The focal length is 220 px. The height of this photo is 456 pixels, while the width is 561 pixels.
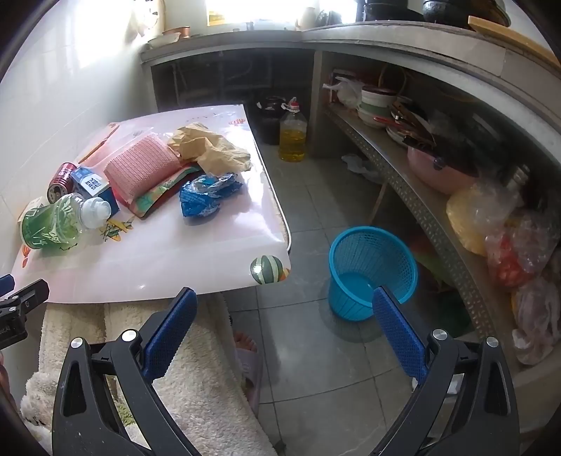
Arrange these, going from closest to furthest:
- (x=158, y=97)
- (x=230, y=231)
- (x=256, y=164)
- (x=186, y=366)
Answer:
(x=186, y=366)
(x=230, y=231)
(x=256, y=164)
(x=158, y=97)

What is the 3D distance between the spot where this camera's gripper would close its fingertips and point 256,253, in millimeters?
94

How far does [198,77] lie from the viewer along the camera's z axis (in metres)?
1.236

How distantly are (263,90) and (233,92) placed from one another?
0.222 m

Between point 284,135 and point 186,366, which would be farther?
point 284,135

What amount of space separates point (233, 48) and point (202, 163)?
3.733ft

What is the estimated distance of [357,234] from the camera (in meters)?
0.605

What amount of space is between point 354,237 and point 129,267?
22.07 inches

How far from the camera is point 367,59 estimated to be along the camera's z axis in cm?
80.8

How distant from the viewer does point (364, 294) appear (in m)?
0.659

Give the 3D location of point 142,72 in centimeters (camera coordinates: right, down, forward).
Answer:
(-85.5, -93.5, 78.8)

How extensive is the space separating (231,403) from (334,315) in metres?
0.528

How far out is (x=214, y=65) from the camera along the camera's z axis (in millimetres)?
1162

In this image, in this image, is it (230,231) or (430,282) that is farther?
(430,282)

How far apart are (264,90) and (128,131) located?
3.785ft

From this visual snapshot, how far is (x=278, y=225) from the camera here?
24.4cm

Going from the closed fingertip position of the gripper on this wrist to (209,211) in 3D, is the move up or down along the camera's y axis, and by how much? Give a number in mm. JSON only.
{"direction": "up", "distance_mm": 59}

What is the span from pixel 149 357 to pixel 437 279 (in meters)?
0.802

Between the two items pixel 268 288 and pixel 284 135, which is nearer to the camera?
pixel 268 288

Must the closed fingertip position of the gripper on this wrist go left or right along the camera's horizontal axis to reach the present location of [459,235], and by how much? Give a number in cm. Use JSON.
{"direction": "right", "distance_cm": 39.9}

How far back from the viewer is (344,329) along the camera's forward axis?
615mm

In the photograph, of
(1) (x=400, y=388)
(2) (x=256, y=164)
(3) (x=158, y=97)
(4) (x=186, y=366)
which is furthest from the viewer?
(3) (x=158, y=97)

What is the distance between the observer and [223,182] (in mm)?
246

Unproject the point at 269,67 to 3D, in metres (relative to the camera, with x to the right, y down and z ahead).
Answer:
(-0.128, -1.142, 1.193)

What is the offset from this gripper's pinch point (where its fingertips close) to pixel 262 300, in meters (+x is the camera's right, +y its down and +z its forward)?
(-0.083, 0.190, 0.550)

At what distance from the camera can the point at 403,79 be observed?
2.864 feet

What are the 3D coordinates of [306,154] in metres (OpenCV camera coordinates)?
(0.118, -0.476, 1.288)
